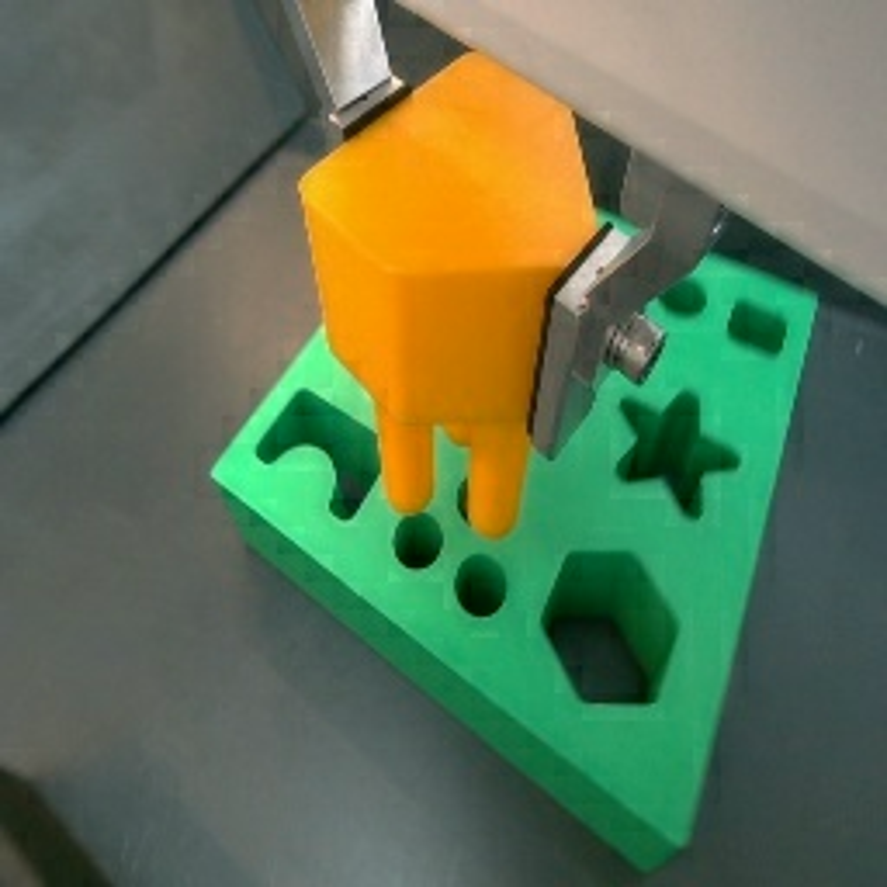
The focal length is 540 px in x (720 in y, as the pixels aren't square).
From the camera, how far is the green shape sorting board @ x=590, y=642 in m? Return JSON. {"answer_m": 0.257}
